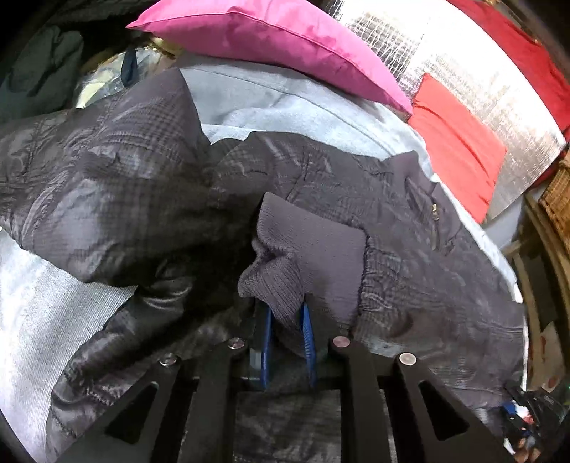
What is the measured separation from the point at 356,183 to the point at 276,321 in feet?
0.53

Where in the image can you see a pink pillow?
[271, 43]

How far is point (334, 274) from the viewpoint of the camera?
5.25 inches

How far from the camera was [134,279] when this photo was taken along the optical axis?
0.238 ft

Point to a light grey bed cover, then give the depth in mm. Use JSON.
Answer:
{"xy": [271, 107], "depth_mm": 253}

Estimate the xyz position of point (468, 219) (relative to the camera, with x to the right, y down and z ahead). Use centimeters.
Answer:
(41.8, -5.2, 36.6)

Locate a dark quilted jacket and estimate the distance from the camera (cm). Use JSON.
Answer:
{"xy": [410, 256], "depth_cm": 17.8}

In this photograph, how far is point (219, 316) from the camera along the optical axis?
0.10m

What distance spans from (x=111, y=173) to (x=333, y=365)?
0.375 ft

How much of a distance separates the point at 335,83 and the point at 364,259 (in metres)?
0.26

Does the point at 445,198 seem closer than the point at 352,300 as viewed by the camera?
No

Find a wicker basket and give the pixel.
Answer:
(559, 199)

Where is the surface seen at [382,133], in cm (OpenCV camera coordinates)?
(15.4, -17.1, 28.9)

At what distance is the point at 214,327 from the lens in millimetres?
96

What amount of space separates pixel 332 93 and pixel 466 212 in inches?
16.34

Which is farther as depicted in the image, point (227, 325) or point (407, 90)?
point (407, 90)

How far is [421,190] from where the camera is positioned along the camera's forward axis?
251mm

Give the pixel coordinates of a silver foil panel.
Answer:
(445, 61)

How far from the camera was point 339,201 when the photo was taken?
18.0cm

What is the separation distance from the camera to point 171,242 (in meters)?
0.08

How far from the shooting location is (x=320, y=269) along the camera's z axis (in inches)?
5.09

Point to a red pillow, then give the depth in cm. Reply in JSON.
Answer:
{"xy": [460, 142], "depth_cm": 43.4}

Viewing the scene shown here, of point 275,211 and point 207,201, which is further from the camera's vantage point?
point 275,211
